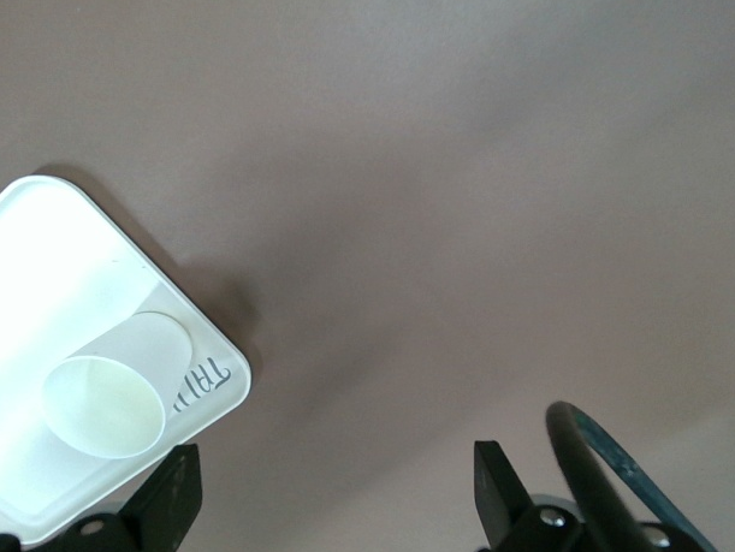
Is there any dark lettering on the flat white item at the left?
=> Yes, there is dark lettering near its edge.
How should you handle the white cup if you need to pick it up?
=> Grip it gently by its sides so that you don't crush or tip it.
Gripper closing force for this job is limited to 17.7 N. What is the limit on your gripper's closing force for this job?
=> Your closing force is limited to 17.7 N.
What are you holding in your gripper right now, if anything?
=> Nothing is visible between your gripper's fingers, so you don't seem to be holding anything.
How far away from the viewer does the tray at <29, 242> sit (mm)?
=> 328 millimetres
